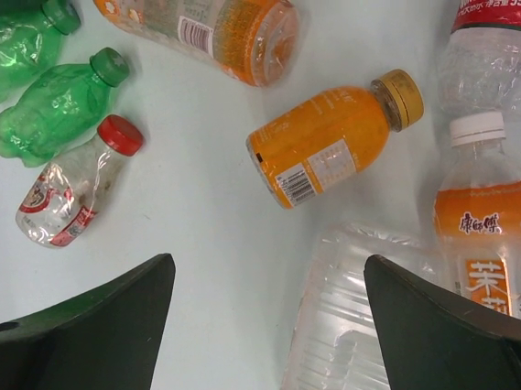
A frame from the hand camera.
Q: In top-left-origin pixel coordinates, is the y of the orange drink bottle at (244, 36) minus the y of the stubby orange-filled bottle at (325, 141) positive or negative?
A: negative
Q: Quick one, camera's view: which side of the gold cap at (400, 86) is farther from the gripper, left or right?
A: right
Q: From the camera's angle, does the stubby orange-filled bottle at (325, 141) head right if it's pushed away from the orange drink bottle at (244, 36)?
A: yes
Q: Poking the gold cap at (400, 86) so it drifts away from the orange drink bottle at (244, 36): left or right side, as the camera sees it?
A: left
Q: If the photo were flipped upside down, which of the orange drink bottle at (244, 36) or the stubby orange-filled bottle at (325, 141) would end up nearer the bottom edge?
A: the orange drink bottle
